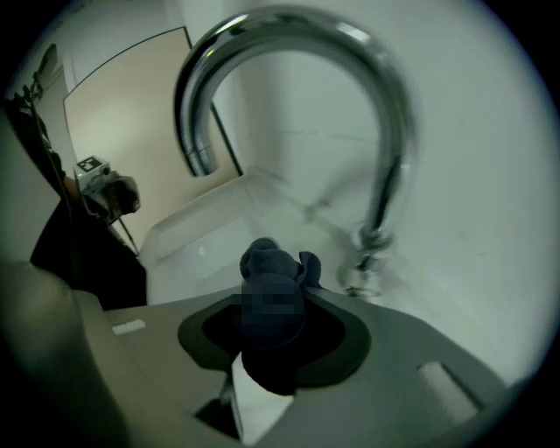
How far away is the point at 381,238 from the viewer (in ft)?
0.332

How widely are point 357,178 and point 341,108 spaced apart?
3.84 inches

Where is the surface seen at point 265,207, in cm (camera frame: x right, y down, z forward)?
(-3.8, -4.1, 38.1)

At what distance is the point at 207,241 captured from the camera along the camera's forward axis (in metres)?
0.353

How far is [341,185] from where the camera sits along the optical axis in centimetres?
20.3

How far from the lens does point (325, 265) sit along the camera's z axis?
0.214 meters

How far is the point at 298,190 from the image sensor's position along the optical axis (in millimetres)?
330

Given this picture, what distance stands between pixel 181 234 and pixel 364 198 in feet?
1.676

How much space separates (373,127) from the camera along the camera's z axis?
109 mm

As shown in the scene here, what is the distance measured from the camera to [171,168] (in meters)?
0.604

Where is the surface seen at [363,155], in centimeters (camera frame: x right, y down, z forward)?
(10.8, -8.5, 14.1)

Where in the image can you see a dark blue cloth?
[266, 259]

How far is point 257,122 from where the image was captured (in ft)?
1.022

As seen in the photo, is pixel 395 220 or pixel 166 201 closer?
pixel 395 220

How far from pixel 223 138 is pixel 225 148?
55mm

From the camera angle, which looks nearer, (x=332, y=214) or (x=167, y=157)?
(x=332, y=214)

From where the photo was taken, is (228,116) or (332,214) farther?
(228,116)

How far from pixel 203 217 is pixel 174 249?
5.63 inches
